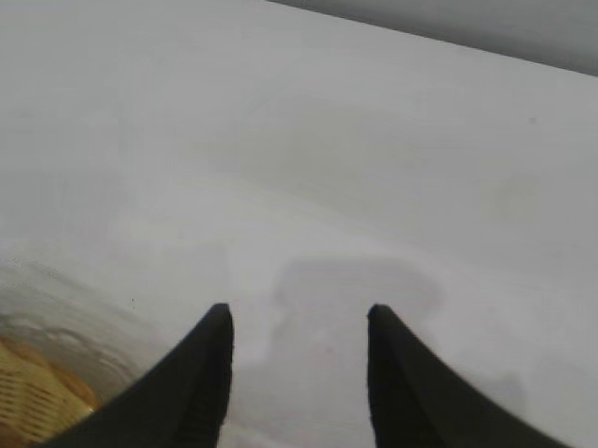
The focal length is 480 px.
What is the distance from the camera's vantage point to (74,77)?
263mm

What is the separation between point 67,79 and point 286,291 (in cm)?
16.9

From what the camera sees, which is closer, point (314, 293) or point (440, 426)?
point (440, 426)

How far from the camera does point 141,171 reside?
23.6 cm

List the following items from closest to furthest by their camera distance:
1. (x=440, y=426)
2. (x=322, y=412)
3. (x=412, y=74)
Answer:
(x=440, y=426) < (x=322, y=412) < (x=412, y=74)

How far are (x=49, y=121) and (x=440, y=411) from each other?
243 millimetres

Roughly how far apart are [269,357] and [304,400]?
0.021 meters

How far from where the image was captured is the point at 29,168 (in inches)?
9.38

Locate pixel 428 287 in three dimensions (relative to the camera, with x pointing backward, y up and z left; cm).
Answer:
(-20.8, -2.7, -5.6)

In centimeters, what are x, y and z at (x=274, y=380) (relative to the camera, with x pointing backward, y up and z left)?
(-19.4, -6.2, 1.0)

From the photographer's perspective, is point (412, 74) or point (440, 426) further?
point (412, 74)

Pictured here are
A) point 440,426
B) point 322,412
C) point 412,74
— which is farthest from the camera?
point 412,74

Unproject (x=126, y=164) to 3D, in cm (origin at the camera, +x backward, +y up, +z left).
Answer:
(-23.8, 2.9, 8.4)

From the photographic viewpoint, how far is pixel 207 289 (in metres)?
0.209

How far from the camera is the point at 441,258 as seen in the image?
21.3 cm

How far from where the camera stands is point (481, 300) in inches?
8.07

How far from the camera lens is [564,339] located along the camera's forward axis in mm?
196

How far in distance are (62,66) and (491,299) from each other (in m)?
0.249

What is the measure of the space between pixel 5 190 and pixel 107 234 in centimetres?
5.7

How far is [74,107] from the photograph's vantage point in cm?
25.3

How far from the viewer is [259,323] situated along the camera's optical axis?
202 mm

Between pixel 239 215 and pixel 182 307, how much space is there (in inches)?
1.91

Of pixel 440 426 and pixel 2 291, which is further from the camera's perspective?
pixel 2 291
